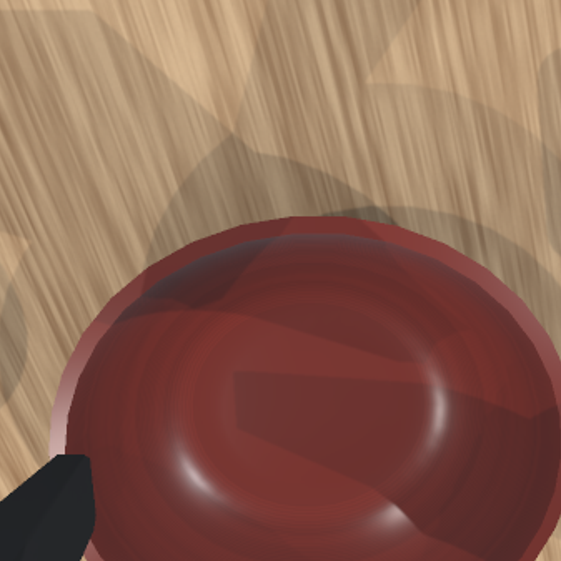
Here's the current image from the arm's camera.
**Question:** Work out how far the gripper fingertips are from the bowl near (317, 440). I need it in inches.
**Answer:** 1.7 inches.

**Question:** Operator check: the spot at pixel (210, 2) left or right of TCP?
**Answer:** Left.

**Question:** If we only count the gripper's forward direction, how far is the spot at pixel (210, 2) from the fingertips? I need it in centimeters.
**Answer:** 3.9 centimeters.

